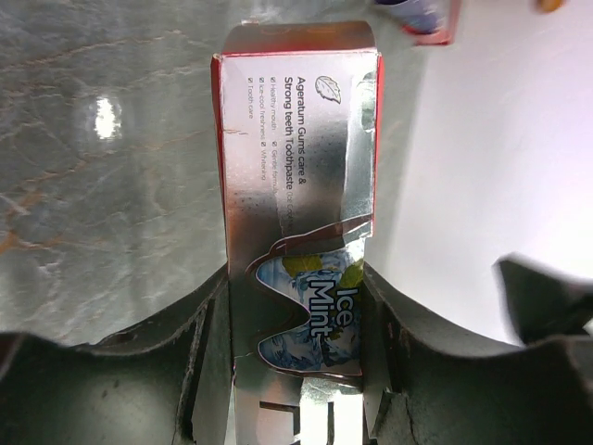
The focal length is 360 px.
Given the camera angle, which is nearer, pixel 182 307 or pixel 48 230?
pixel 182 307

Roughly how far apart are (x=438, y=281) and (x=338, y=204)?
0.676 metres

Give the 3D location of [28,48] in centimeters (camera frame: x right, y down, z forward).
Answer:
(-9.1, -5.8, 11.9)

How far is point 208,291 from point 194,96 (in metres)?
0.121

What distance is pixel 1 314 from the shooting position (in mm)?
132

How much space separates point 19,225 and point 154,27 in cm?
9.8

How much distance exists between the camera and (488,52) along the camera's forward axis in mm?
582

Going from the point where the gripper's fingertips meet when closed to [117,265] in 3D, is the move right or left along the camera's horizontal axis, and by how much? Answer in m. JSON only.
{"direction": "left", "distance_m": 0.086}

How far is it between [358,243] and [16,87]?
12.3cm

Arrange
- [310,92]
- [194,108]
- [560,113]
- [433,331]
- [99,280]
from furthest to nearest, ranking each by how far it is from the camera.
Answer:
1. [560,113]
2. [194,108]
3. [99,280]
4. [310,92]
5. [433,331]

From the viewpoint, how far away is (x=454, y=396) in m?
0.052

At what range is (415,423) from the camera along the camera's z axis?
0.067 meters

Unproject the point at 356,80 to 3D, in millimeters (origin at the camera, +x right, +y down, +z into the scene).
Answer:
(15, -41, 103)

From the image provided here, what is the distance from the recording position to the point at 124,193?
0.165 meters

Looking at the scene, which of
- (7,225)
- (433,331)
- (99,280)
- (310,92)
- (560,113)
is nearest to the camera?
(433,331)

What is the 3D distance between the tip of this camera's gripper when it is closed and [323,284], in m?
0.035

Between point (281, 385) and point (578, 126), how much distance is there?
65.5 cm

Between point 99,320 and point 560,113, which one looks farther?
point 560,113

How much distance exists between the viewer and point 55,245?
143 millimetres

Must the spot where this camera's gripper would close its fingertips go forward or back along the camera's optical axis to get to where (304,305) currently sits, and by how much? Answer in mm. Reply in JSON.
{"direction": "back", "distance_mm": 33}

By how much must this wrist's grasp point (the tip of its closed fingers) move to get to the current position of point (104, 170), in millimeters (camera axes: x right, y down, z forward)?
(-82, -42, 4)

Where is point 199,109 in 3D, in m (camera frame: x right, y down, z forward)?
(-0.054, -0.061, 0.192)

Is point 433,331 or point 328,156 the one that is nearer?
point 433,331

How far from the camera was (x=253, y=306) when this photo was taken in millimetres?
116

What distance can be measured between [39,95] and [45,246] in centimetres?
5.6

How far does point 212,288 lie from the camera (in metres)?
0.109

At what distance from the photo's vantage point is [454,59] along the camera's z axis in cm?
60.4
